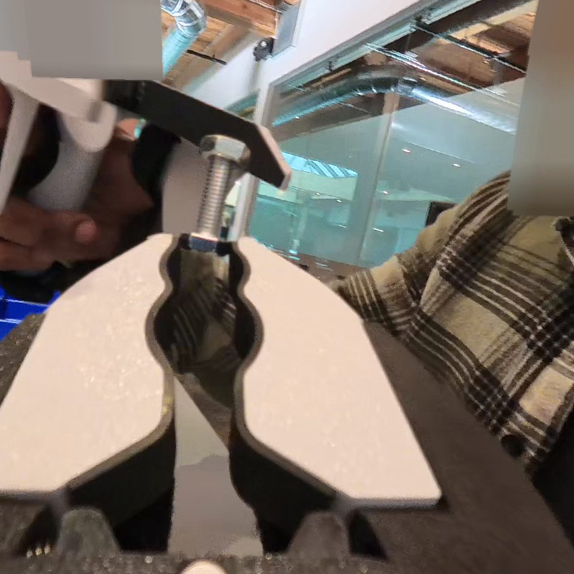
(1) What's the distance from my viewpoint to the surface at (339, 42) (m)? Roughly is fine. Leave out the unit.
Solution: 3.3
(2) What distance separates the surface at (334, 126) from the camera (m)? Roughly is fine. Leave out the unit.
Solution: 4.4
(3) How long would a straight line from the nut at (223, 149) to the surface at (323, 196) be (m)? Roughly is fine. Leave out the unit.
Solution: 4.3
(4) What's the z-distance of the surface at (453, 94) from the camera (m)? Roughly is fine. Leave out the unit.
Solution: 4.1
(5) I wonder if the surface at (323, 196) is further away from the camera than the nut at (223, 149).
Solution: yes
